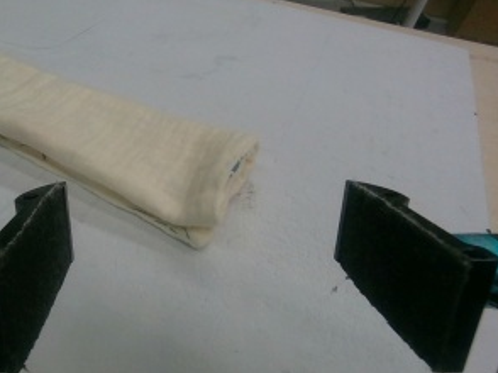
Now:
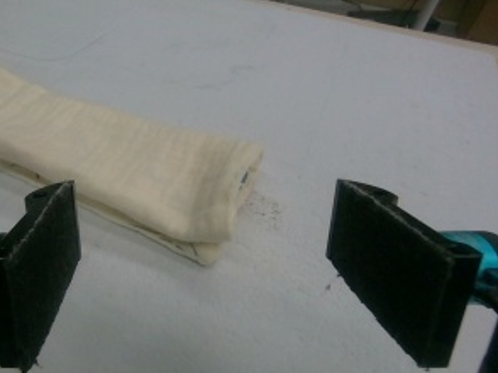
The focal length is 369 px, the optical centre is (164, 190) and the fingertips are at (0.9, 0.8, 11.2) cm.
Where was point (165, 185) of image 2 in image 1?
[162, 171]
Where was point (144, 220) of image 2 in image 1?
[140, 203]
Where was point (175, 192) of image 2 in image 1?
[171, 178]
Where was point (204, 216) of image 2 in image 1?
[195, 201]
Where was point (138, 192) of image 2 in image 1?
[136, 177]
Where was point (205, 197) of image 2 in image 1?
[198, 184]
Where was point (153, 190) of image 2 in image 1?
[150, 175]
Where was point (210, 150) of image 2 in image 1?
[208, 139]
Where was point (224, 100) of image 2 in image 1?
[208, 89]
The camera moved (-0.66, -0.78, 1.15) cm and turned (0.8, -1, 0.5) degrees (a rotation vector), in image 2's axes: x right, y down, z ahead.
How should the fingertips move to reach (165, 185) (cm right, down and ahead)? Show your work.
In image 1: (162, 171)
Lens distortion: small
Without the rotation = (162, 171) rotated by (-0.8, 1, -0.5) degrees = (168, 176)
Disparity in y = 176 − 185 = -9 px, too small to triangulate
Estimated depth ≈ 19.6 cm
Right of the camera = (x − centre x) × depth ÷ focal length = (165 − 164) × 19.6 ÷ 369 = 0.1 cm
Down from the camera = (y − centre y) × depth ÷ focal length = (185 − 190) × 19.6 ÷ 369 = -0.3 cm
Offset = (right, down, depth) − fingertips = (0.1, -0.3, 19.6) − (0.9, 0.8, 11.2) = (-0.8, -1.1, 8.4) cm
Between the fingers? no
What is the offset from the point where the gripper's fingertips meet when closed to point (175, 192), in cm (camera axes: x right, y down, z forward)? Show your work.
In image 1: (171, 178)
Lens distortion: small
Without the rotation = (171, 178) rotated by (-0.8, 1, -0.5) degrees = (177, 183)
Disparity in y = 183 − 192 = -9 px, too small to triangulate
Estimated depth ≈ 19.3 cm
Right of the camera = (x − centre x) × depth ÷ focal length = (175 − 164) × 19.3 ÷ 369 = 0.6 cm
Down from the camera = (y − centre y) × depth ÷ focal length = (192 − 190) × 19.3 ÷ 369 = 0.1 cm
Offset = (right, down, depth) − fingertips = (0.6, 0.1, 19.3) − (0.9, 0.8, 11.2) = (-0.3, -0.7, 8.1) cm
Between the fingers? no
